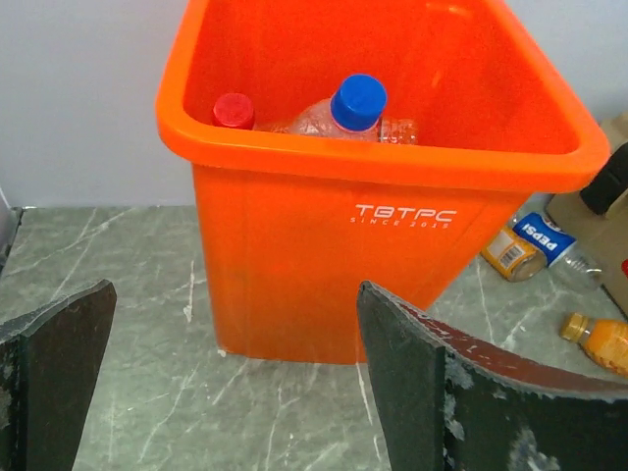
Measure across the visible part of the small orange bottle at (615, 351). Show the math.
Real size ≈ 6.2 cm
Edges: (609, 368), (627, 324)
Size in pixels = √((627 − 609)² + (368 − 324)²) = 48 px
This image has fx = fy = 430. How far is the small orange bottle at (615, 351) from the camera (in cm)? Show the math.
Distance = focal length × real size ÷ size in pixels = 430 × 6.2 ÷ 48 = 55.5 cm
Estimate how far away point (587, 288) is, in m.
0.663
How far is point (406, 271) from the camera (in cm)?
37.4
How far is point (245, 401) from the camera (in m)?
0.529
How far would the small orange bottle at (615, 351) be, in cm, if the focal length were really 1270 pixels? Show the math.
Distance = focal length × real size ÷ size in pixels = 1270 × 6.2 ÷ 48 = 164.0 cm
